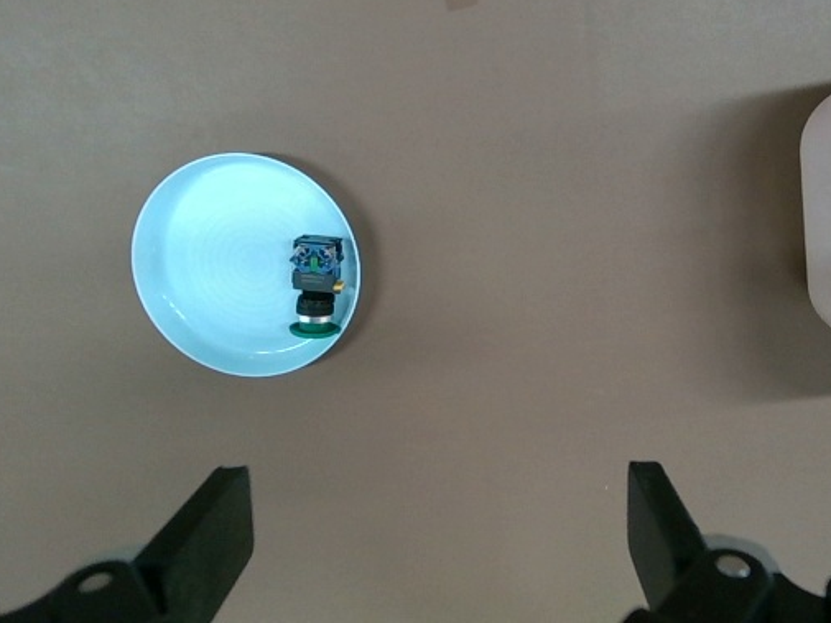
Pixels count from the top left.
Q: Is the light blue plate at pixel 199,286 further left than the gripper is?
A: Yes.
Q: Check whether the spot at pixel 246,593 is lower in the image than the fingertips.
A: Yes.
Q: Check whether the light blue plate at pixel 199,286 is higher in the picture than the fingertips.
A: Yes.
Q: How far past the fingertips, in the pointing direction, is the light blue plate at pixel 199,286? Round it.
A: 37 cm.
